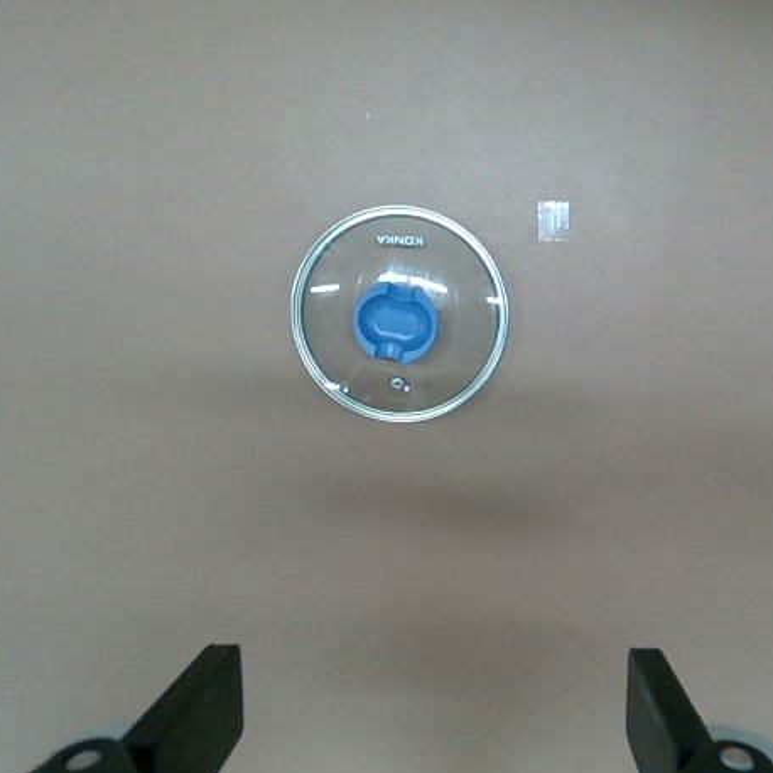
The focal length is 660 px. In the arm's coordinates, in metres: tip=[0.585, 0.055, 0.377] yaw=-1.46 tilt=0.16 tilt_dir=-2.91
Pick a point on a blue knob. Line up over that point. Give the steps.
Blue knob: pixel (394, 313)
Spot straight below the gripper: (457, 375)
Offset right in the image ~ -0.044 m
Offset up in the image ~ 0.055 m
Image right, in the arm's axes = (cos(yaw), sin(yaw)) = (cos(-1.46), sin(-1.46)) = (0.111, -0.994)
Image up, in the arm's axes = (-sin(yaw), cos(yaw)) = (0.994, 0.111)
Move = offset right * image right + offset up * image up = -0.044 * (0.111, -0.994) + 0.055 * (0.994, 0.111) = (0.050, 0.050) m
Target = tip + move = (0.585, 0.055) + (0.050, 0.050) = (0.635, 0.105) m
Length of the move = sqrt(0.050**2 + 0.050**2) = 0.071 m
Lined up to begin with (within 0.02 m)? 0.071 >= 0.02, so no
